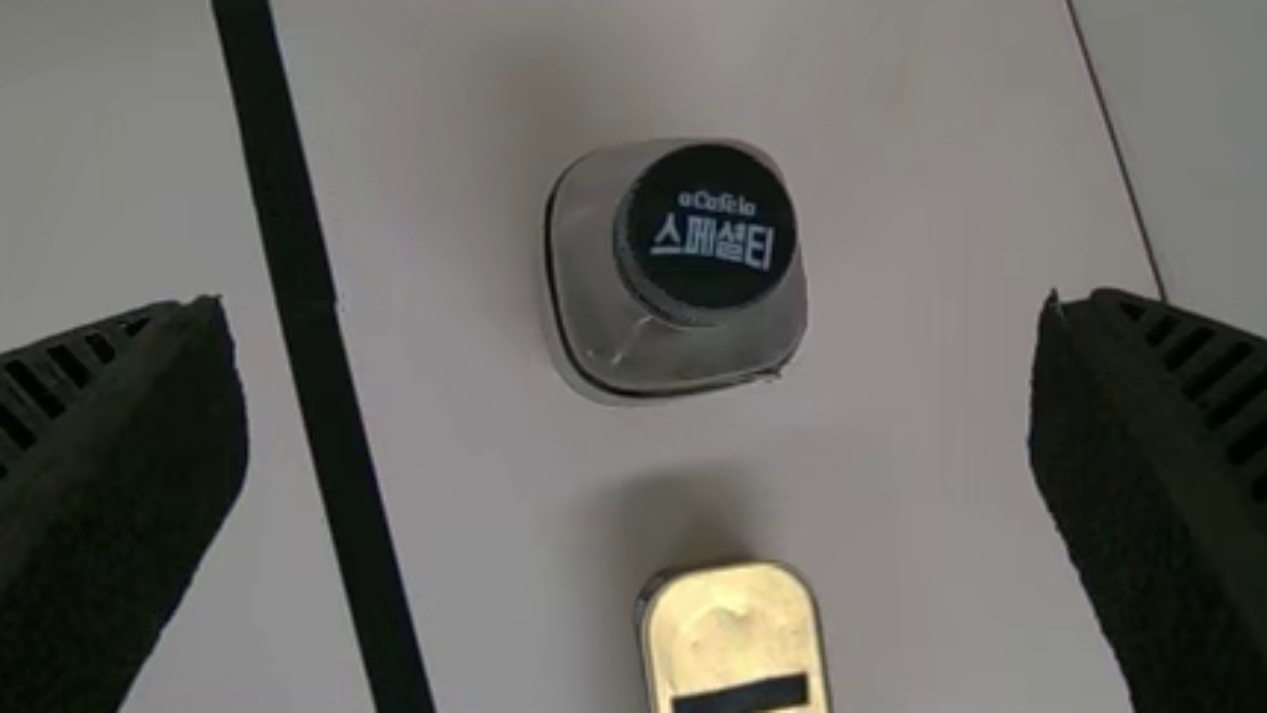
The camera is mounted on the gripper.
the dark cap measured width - 0.04 m.
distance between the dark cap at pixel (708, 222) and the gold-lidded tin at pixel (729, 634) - 0.16 m.
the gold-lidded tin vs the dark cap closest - The dark cap.
